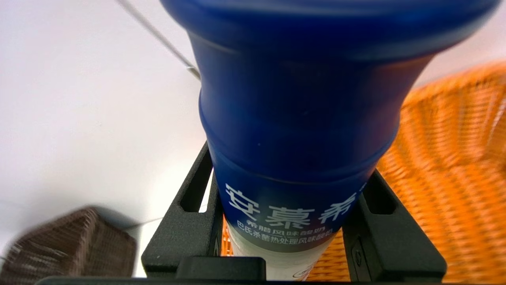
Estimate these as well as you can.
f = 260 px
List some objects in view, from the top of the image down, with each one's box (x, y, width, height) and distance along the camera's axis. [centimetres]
1. orange wicker basket: [308, 63, 198, 221], 24.6 cm
2. brown wicker basket: [0, 207, 136, 78], 48.9 cm

